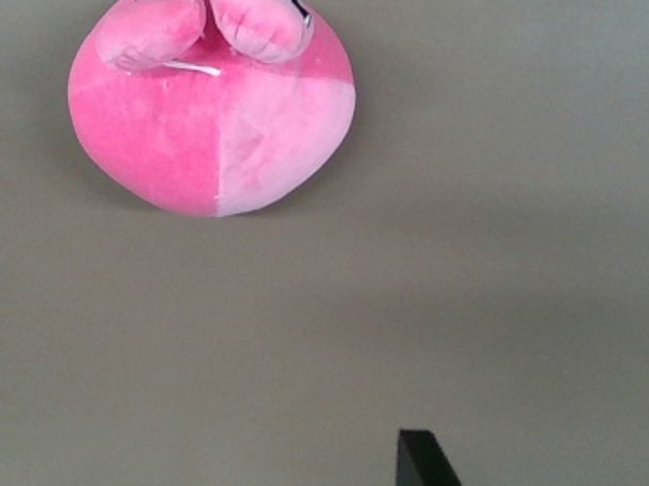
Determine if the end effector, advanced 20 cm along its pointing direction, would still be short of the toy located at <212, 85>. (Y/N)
Y
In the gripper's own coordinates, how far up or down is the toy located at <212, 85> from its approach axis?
Up by 9 cm
